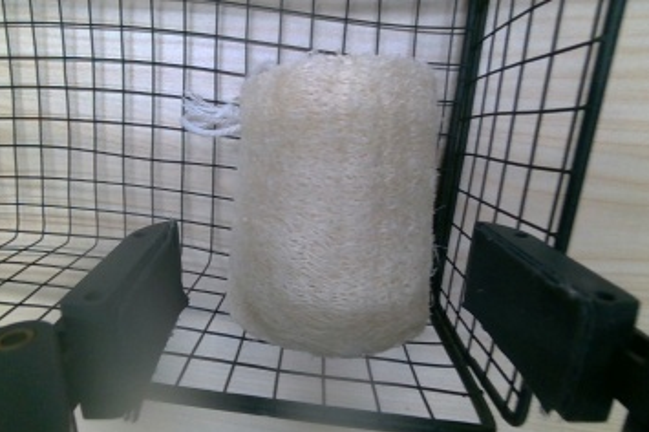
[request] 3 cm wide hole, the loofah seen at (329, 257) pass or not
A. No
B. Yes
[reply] A
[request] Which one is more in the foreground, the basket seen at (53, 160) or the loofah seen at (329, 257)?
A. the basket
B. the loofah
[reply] B
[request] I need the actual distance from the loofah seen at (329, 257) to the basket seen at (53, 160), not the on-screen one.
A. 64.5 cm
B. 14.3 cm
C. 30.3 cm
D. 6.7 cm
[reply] B
